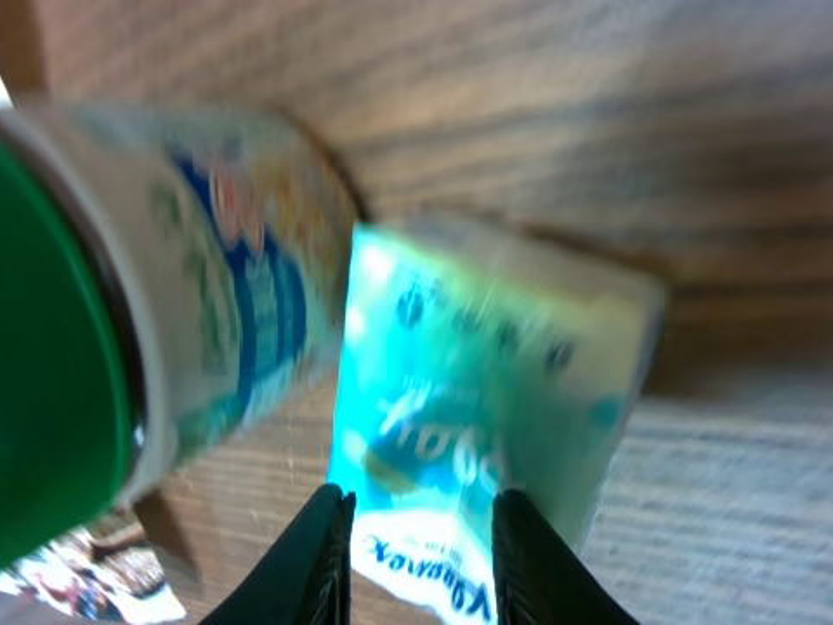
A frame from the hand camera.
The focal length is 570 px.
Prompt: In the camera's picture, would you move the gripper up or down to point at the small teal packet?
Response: Up.

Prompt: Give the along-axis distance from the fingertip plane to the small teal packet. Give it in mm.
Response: 8 millimetres.

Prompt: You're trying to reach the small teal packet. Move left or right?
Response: Right.

